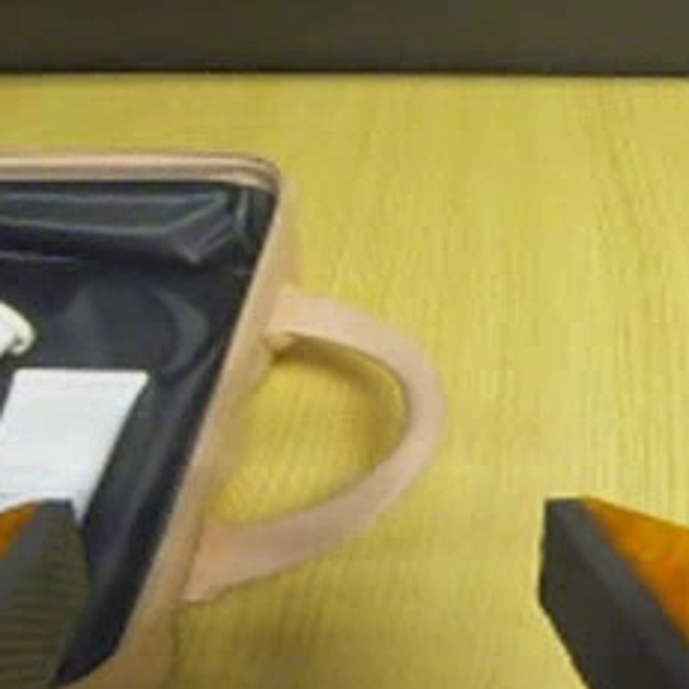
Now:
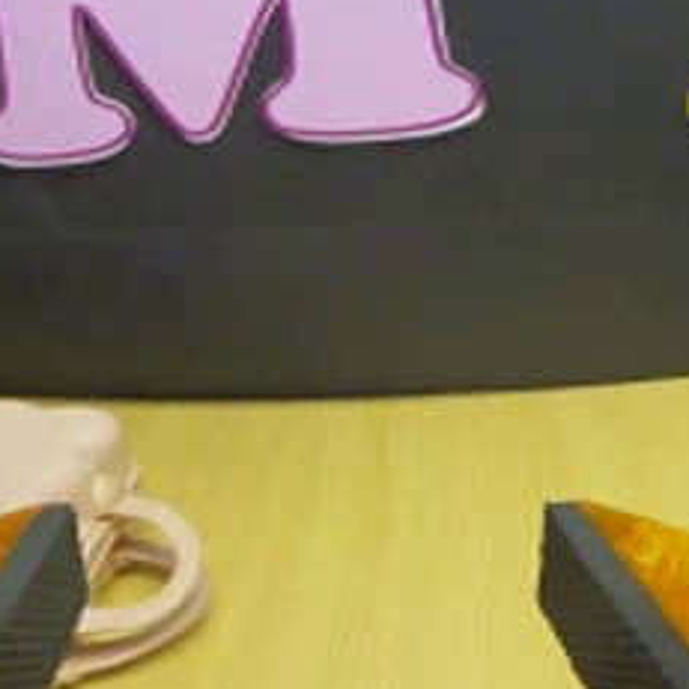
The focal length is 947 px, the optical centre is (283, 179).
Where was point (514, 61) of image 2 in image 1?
out of view
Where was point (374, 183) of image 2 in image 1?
out of view
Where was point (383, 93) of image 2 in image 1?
out of view
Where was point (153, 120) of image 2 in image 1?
out of view
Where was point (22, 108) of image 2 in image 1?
out of view
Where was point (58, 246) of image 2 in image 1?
out of view
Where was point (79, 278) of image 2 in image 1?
out of view
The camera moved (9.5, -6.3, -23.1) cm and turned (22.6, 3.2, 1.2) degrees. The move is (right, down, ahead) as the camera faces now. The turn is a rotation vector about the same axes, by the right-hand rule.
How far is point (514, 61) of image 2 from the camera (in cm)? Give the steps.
Match in image 1: out of view, so can't triangulate
Depth ≈ 66.5 cm
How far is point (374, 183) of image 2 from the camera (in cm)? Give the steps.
Match in image 1: out of view, so can't triangulate
Depth ≈ 69.5 cm
